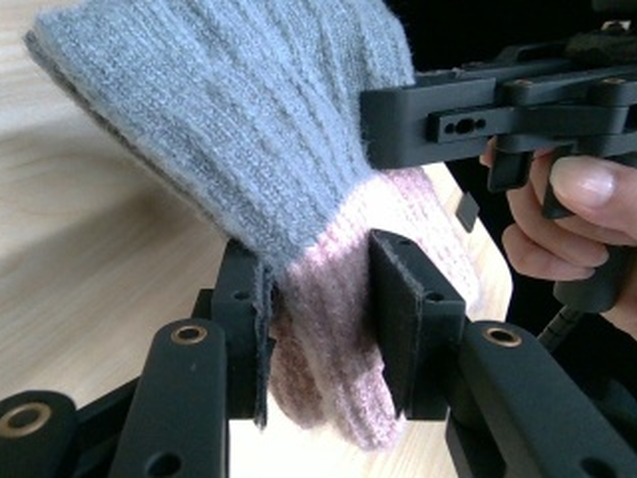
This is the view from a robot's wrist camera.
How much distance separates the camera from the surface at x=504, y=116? about 13.5 centimetres
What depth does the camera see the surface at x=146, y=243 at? about 16.6 centimetres
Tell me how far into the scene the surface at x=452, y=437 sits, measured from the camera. about 7.2 centimetres
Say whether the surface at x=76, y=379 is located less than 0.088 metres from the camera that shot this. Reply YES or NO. NO
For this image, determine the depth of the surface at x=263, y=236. about 8.7 centimetres
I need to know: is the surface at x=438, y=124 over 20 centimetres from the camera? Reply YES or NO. NO
